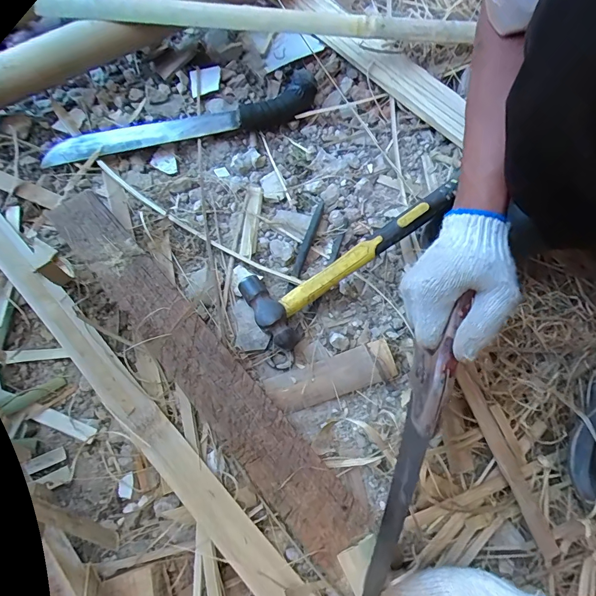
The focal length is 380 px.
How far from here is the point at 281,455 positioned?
1.223 feet

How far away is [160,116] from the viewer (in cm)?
54.5

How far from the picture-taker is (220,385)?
0.392 meters

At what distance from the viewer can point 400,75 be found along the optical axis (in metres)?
0.541

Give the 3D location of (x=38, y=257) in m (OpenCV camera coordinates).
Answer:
(-0.314, -0.049, 0.461)

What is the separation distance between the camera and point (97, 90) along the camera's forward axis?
56.4 cm

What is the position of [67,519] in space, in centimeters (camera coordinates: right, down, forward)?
(-18.1, 17.5, 29.9)

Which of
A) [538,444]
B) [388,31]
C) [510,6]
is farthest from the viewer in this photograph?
[388,31]

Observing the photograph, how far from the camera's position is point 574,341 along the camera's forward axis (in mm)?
433

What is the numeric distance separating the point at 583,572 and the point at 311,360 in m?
0.325

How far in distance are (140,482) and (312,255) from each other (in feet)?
1.059

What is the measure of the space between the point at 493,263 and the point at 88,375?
1.373 feet

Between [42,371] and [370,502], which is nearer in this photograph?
[370,502]

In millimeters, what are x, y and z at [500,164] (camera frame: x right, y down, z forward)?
(182, -120, 341)

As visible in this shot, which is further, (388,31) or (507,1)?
(388,31)

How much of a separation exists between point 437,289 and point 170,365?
0.273 m

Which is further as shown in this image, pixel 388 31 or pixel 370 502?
pixel 388 31

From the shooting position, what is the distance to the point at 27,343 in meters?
0.459

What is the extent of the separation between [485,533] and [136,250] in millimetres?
474

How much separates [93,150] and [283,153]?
255 mm

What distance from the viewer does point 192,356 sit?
401mm

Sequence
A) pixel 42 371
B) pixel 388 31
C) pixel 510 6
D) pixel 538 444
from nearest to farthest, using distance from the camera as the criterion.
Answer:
pixel 510 6
pixel 538 444
pixel 42 371
pixel 388 31

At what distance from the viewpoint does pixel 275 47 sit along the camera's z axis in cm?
56.2
